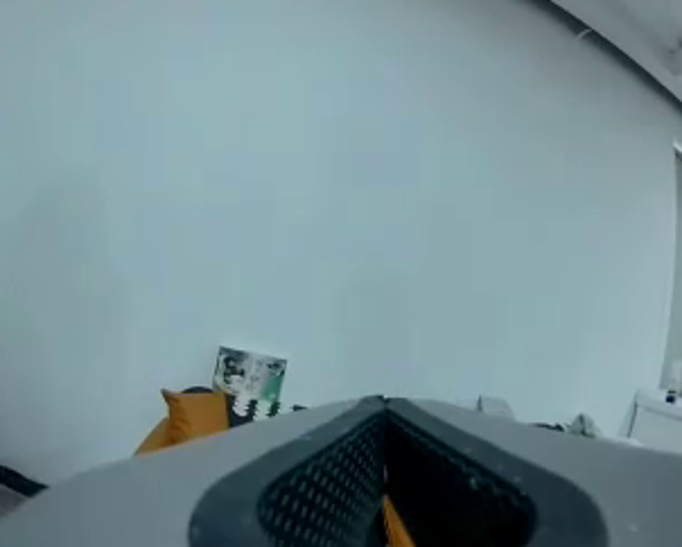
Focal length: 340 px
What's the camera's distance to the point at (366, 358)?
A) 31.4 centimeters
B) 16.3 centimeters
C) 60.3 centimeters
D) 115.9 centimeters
D
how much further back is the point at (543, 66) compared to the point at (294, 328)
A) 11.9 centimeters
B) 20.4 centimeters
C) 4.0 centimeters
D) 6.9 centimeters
B
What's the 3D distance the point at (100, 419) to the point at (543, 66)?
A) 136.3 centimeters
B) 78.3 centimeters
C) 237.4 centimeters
C
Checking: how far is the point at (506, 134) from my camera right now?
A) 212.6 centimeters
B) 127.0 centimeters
B
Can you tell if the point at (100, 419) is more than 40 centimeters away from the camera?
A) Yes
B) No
A
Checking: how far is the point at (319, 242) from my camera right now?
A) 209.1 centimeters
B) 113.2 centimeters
B
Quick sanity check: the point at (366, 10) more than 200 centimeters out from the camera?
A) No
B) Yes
A
